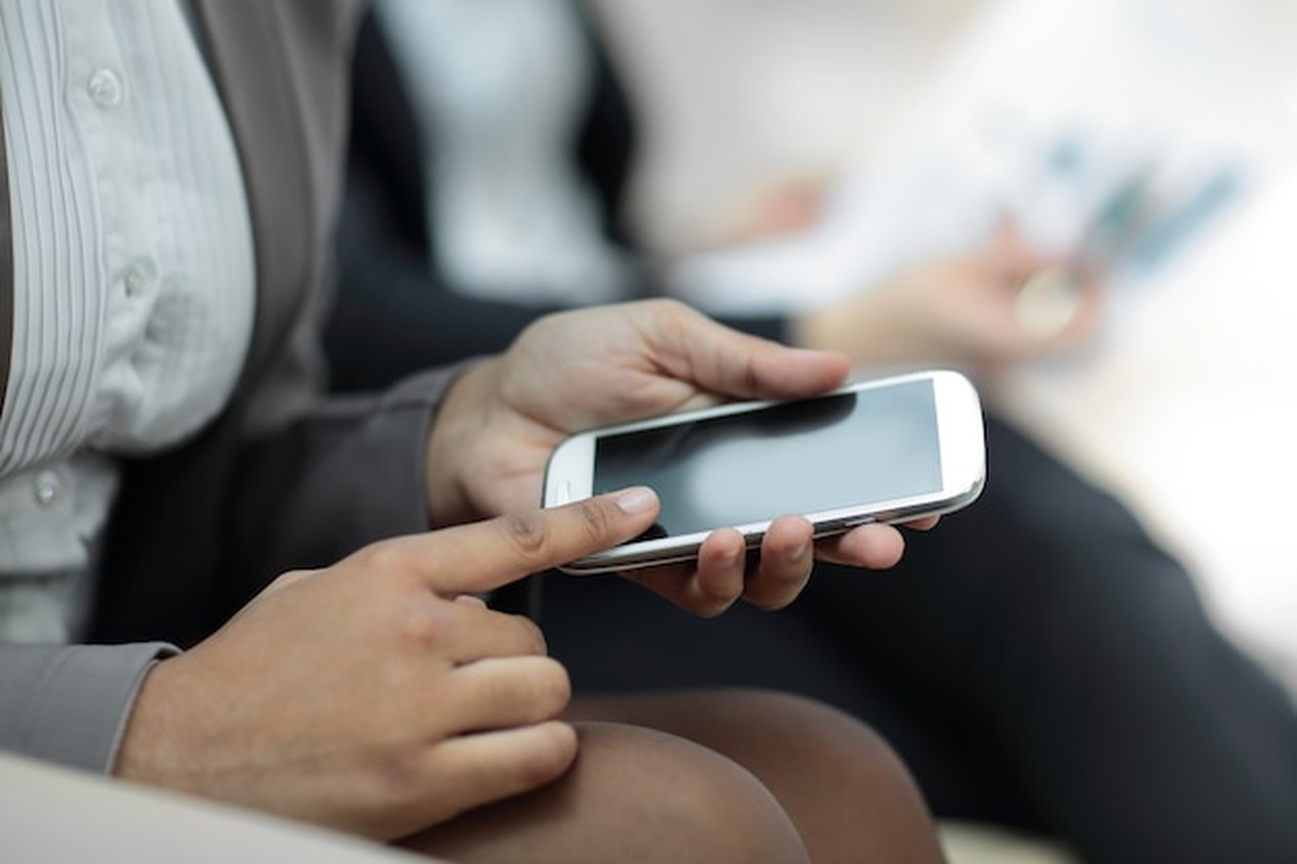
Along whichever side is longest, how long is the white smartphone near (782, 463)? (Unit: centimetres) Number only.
13.2
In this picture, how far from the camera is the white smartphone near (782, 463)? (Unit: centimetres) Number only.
63.7
